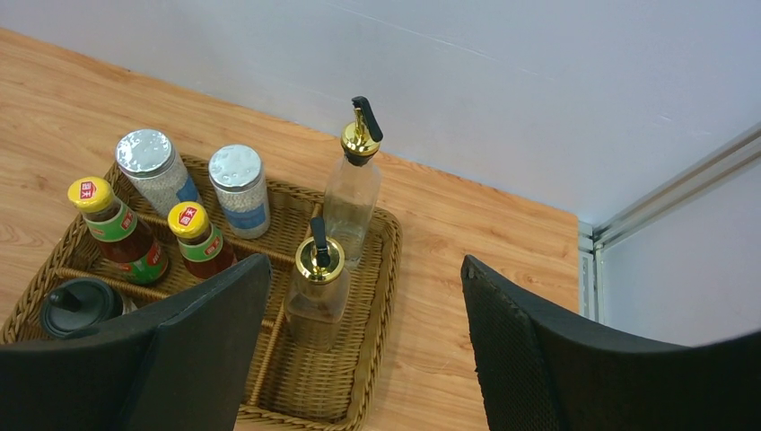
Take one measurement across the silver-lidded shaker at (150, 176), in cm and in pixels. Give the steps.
Actual span: about 5.9 cm
Edge pixels: (135, 187), (180, 158)
Span in the image = sqrt((180 - 135)^2 + (187 - 158)^2) = 54 px
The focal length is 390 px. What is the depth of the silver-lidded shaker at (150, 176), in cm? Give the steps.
Distance = focal length * actual span / span in the image = 390 * 5.9 / 54 = 42.6 cm
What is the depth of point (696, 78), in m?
0.432
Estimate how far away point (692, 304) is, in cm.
49.9
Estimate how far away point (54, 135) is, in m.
0.576
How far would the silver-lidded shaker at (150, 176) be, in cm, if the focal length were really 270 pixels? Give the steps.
Distance = focal length * actual span / span in the image = 270 * 5.9 / 54 = 29.5 cm
